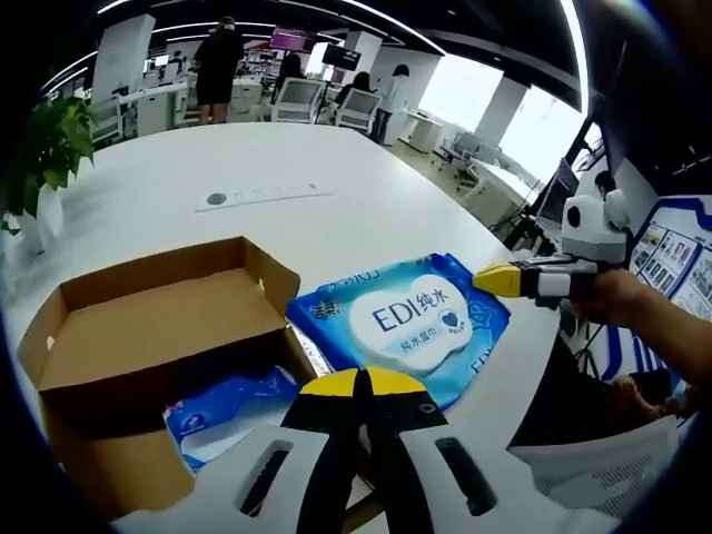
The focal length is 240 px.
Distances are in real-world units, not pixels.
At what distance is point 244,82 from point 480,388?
3.435 meters

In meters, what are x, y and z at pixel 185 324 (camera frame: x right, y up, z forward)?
(-0.150, -0.049, 0.151)

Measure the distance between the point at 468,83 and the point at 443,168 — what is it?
90.44 inches

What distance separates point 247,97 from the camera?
6.689ft

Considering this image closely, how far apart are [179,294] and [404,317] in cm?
23.0

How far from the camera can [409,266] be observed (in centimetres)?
20.3

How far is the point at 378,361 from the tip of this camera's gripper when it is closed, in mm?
17

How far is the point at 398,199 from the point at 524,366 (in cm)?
48.0

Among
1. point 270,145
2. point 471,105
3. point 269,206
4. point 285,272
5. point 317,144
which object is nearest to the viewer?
point 285,272

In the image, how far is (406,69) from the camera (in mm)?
2733

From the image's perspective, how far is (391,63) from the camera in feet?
14.180

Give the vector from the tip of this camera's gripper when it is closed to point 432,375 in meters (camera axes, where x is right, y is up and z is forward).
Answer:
(0.047, -0.022, 0.014)

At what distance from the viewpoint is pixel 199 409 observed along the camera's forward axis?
121 mm

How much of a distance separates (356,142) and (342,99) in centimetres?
216.3

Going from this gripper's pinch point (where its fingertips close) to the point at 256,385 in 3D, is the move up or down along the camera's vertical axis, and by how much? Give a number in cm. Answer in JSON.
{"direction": "down", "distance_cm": 4.3}

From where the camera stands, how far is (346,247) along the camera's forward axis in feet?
1.275

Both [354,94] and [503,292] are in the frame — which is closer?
[503,292]

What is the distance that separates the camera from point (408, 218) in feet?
1.734

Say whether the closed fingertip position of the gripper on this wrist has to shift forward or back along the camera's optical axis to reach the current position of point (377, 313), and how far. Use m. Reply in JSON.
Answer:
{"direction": "forward", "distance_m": 0.034}

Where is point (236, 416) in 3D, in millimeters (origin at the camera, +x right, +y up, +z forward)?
(-122, -144, 166)

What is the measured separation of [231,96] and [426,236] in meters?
2.913

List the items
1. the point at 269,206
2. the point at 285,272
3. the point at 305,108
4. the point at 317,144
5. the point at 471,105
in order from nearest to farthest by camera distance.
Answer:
the point at 285,272 → the point at 269,206 → the point at 317,144 → the point at 305,108 → the point at 471,105

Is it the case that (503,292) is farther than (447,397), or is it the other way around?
(503,292)

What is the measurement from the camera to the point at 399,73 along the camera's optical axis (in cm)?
274.2

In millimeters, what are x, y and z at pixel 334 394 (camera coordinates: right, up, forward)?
(-12, -51, 82)

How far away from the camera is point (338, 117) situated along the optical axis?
2.441 meters

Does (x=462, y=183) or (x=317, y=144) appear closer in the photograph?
(x=317, y=144)
